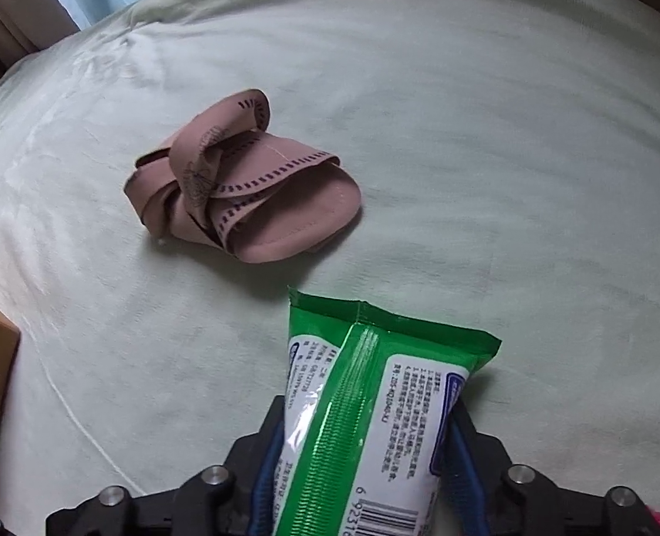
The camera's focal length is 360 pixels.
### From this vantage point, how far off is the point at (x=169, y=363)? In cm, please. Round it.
about 15 centimetres

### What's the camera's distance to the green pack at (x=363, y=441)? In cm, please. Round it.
about 9 centimetres

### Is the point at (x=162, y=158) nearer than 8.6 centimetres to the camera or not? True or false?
false

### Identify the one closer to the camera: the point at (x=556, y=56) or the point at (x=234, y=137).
the point at (x=234, y=137)

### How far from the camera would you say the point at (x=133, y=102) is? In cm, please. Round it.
about 27 centimetres

